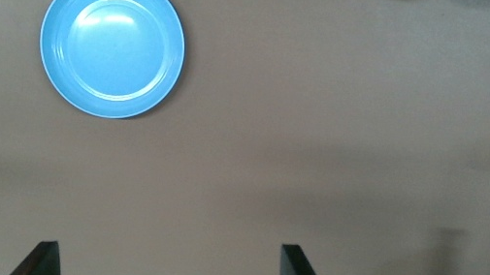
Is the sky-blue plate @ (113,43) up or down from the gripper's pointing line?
up

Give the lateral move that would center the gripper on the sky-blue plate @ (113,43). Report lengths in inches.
4 left

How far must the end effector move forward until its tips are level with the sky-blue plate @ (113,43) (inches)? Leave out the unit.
15

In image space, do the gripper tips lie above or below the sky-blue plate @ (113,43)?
below

